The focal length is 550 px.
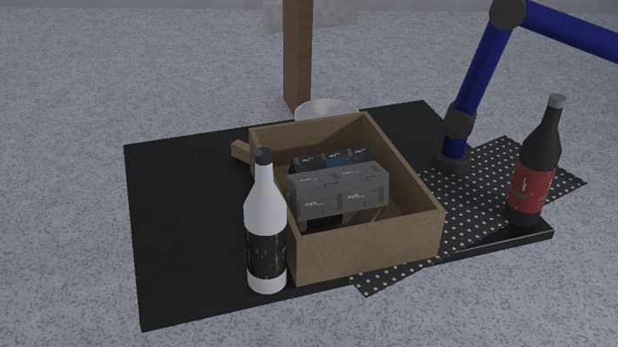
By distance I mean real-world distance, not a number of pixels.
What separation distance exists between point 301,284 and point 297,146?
1.333ft

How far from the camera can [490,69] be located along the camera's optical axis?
1.218 meters

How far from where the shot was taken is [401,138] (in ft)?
4.937

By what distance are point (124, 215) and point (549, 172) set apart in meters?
1.884

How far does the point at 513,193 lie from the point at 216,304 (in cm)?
66.3

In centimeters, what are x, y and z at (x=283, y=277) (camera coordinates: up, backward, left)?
(-19.7, -105.5, 4.8)

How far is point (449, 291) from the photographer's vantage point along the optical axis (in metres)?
2.167

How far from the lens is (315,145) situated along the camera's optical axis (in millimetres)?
1379

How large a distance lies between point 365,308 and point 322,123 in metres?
0.986

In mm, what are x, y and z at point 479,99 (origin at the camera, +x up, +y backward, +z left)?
(169, -1273, -389)

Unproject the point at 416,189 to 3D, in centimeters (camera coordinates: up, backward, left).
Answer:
(-3.4, -115.7, -22.3)

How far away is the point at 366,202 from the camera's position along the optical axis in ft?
3.692

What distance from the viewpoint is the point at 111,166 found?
277.5cm

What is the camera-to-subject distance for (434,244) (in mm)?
1122

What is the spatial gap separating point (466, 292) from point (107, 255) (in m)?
1.449

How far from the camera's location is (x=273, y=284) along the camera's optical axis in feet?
3.426

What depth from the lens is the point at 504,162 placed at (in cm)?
142.3

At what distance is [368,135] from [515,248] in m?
1.304
